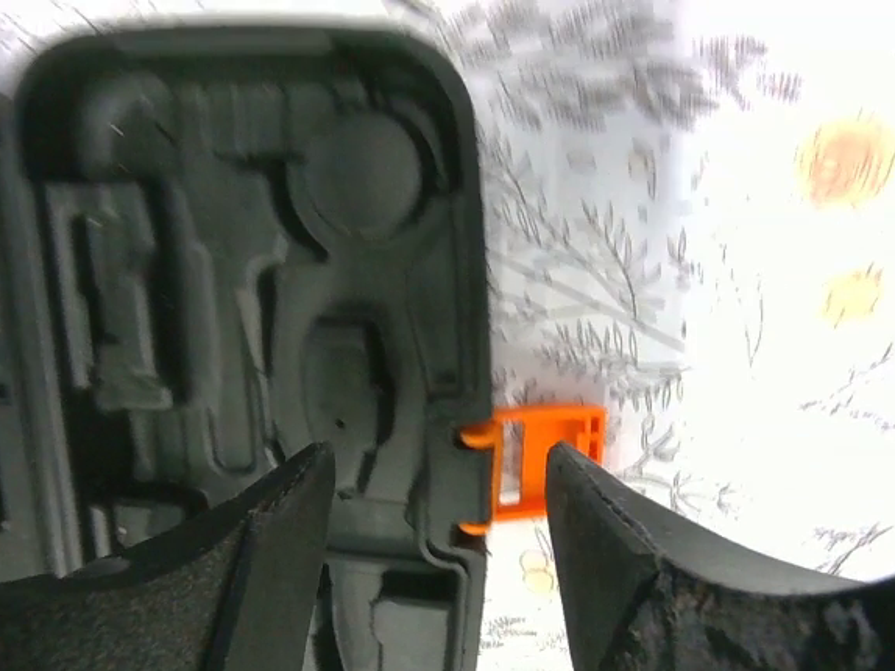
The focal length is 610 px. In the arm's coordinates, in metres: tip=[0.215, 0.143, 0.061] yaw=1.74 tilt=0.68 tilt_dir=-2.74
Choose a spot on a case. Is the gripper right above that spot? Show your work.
Case: at (211, 266)
Going straight down, the gripper lands at: (456, 426)
Offset right in the picture ~ -0.084 m
Offset up in the picture ~ 0.045 m
Picture right, in the arm's axes = (cos(yaw), sin(yaw)) = (cos(1.74), sin(1.74)) = (-0.168, 0.986)
Picture up, in the arm's axes = (-sin(yaw), cos(yaw)) = (-0.986, -0.168)
Move = offset right * picture right + offset up * picture up = -0.084 * (-0.168, 0.986) + 0.045 * (-0.986, -0.168) = (-0.030, -0.090) m
Goal = tip + move = (0.215, 0.143) + (-0.030, -0.090) = (0.185, 0.053) m
Distance to move = sqrt((-0.030)**2 + (-0.090)**2) = 0.095 m
Lined up (within 0.02 m)? 0.095 >= 0.02, so no
